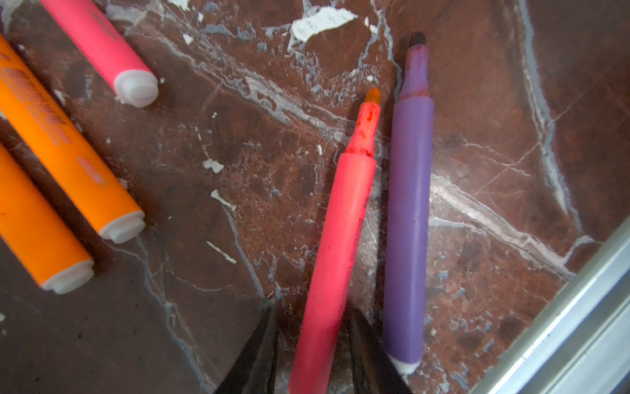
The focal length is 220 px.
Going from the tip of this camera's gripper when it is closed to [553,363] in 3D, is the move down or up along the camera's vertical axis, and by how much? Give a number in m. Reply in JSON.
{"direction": "down", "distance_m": 0.018}

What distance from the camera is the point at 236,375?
6.1 centimetres

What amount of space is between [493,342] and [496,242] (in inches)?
1.63

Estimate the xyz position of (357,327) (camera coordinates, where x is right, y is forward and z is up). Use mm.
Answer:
(16, 84, -47)

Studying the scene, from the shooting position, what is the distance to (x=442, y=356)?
9.8 centimetres

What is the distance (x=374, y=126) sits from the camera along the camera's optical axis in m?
0.086

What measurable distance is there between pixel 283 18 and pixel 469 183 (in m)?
0.105

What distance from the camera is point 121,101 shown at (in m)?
0.097

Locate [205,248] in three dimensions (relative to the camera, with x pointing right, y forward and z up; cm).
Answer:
(-4.8, 9.8, -2.2)

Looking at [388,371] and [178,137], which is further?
[178,137]

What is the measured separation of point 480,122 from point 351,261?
79 millimetres

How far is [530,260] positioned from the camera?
0.316 ft

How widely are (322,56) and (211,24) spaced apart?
5.0 cm

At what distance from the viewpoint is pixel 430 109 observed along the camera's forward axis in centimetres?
8.2

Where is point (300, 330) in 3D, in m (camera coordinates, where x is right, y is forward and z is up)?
(-0.006, 0.098, -0.056)

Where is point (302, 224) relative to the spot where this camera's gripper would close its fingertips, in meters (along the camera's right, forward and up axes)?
(-0.004, 0.003, 0.039)

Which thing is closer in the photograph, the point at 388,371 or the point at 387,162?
the point at 388,371

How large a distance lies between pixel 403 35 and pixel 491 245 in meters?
0.093

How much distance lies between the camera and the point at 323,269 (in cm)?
8.5

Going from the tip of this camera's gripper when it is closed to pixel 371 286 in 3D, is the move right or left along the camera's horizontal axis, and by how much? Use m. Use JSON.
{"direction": "right", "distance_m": 0.026}

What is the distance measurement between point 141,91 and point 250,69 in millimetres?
44

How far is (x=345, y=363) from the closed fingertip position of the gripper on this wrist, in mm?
25

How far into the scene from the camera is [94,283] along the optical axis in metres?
0.099

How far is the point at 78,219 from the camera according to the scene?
0.099 meters
